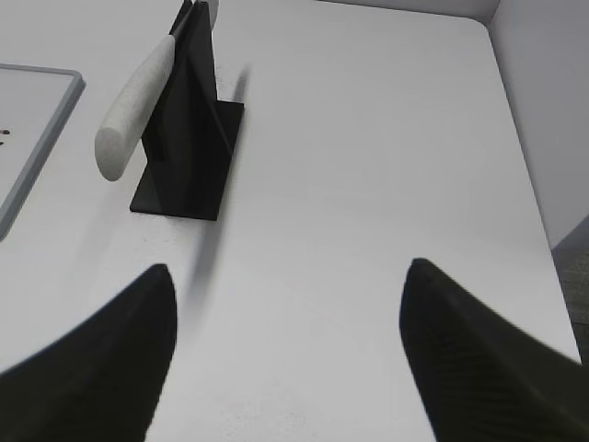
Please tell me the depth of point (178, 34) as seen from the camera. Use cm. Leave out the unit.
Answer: 35.0
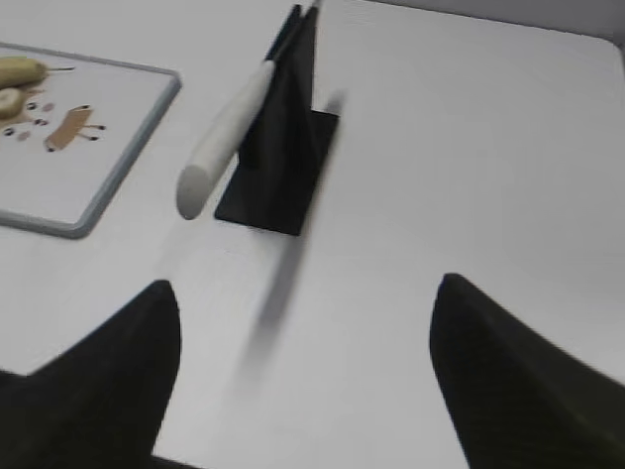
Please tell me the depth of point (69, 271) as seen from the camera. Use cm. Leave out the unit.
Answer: 39.4
